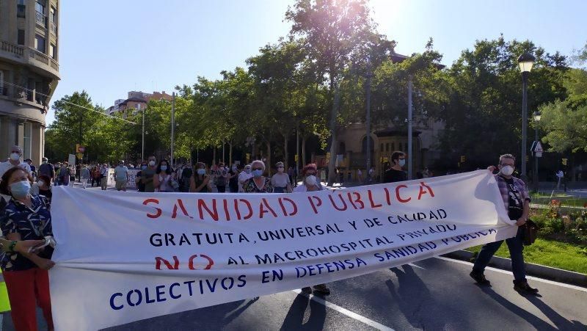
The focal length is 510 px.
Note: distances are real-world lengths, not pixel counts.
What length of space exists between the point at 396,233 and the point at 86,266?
3350 mm

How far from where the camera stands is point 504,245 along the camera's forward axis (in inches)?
396

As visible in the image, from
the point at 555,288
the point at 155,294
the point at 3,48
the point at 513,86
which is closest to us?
the point at 155,294

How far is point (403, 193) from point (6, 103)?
3895 centimetres

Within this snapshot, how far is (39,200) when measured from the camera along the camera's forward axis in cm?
428

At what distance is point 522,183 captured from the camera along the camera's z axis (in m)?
7.00

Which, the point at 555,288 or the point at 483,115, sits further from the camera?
the point at 483,115

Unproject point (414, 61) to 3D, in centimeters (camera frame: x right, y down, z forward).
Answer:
(930, -803, 3934)

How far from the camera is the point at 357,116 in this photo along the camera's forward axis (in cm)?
4241

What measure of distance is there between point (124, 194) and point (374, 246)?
2644 mm

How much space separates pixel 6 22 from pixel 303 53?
2359 cm

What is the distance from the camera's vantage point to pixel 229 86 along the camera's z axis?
47344mm

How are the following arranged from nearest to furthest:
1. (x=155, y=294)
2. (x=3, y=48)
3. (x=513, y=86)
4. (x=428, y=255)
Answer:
(x=155, y=294)
(x=428, y=255)
(x=3, y=48)
(x=513, y=86)

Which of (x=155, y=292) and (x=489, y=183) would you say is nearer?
(x=155, y=292)

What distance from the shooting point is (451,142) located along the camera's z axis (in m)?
50.4

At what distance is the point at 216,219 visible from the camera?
4914 millimetres

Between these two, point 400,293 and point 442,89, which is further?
point 442,89

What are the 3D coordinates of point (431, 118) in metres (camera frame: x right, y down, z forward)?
(14.62, -4.99, 54.25)

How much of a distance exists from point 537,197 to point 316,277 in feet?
48.7

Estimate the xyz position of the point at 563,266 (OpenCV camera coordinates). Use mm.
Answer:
(4172, 1562, 7875)

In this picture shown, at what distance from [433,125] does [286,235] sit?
197ft

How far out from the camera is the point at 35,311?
412cm

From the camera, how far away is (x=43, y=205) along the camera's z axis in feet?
14.1
